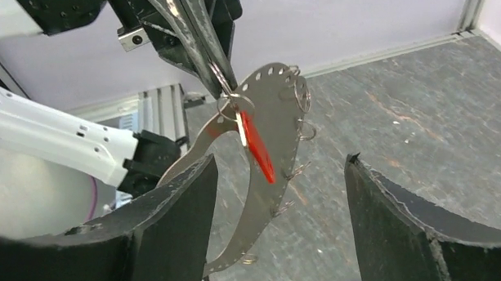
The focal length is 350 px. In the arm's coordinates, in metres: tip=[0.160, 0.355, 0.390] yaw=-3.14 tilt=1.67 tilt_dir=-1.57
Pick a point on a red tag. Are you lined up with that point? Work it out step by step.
Red tag: pixel (256, 145)
Going straight down, the gripper lands: below the picture
Gap right in the picture ≈ -0.012 m
Gap up in the picture ≈ 0.015 m
Picture right, in the arm's axes = (cos(yaw), sin(yaw)) = (cos(-3.14), sin(-3.14)) = (-1.000, -0.002)
Picture up, in the arm's axes = (-sin(yaw), cos(yaw)) = (0.002, -1.000)
Move = gap right × picture right + gap up × picture up = -0.012 × (-1.000, -0.002) + 0.015 × (0.002, -1.000) = (0.012, -0.015) m
Target = tip + move = (0.160, 0.355) + (0.012, -0.015) = (0.172, 0.340) m
Distance to move = √(0.012² + (-0.015)²) = 0.019 m
Lined up (within 0.02 m)? 0.019 < 0.02, so yes
